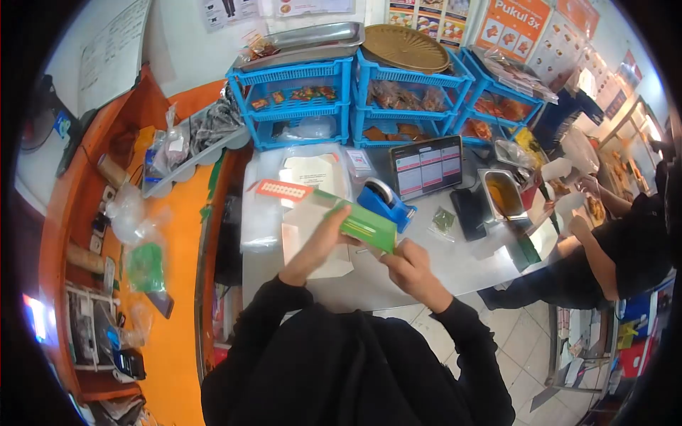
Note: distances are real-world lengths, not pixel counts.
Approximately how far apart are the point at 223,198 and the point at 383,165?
1.828ft

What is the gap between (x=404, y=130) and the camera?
28.69 inches

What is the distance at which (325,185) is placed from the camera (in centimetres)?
56.3

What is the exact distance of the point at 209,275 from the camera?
558 mm

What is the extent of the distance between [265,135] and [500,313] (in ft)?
5.75

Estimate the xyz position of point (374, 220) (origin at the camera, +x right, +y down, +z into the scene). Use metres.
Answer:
(0.037, 0.009, 0.309)

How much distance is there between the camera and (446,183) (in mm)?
625

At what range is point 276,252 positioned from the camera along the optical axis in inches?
20.33

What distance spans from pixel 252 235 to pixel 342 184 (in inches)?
10.73

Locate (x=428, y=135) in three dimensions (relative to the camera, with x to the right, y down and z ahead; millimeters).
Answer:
(289, -282, 718)

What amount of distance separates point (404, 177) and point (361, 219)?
12.79 inches

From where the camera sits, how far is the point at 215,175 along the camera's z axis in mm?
645

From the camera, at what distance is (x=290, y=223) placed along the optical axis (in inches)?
20.83

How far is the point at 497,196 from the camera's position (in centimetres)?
61.6

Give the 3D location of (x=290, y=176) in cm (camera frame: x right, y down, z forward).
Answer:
(-15.3, -9.9, 55.6)

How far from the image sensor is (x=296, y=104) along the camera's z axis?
58.9cm

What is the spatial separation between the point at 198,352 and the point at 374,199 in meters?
0.67

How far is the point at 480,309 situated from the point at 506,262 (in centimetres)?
91.6
